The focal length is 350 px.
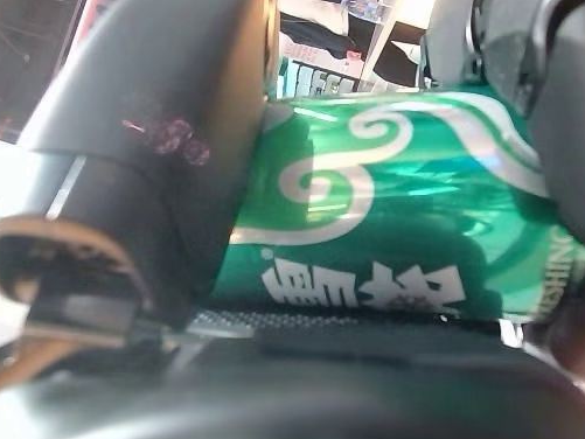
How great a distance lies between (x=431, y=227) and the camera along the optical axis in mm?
66

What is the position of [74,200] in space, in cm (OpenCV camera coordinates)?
(-2.7, -0.2, 4.2)

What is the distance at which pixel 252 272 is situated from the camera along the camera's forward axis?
0.07 m

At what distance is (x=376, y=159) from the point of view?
0.07m

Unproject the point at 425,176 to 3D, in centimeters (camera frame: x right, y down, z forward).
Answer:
(2.5, -0.8, 6.7)

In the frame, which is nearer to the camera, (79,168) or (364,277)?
(79,168)

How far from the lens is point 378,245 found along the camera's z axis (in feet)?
0.22

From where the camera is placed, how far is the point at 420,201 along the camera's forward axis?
0.217ft

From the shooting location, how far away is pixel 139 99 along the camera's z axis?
0.05 m

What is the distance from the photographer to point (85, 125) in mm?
46

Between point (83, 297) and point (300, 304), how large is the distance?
1.56 inches

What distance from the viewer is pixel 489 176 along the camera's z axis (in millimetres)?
66

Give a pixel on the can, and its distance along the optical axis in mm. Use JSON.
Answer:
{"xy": [396, 217], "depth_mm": 66}

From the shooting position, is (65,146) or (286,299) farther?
(286,299)

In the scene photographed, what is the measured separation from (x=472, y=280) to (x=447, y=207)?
0.049ft

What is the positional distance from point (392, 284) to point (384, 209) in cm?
1.5

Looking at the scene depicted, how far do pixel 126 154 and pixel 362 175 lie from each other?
42 millimetres
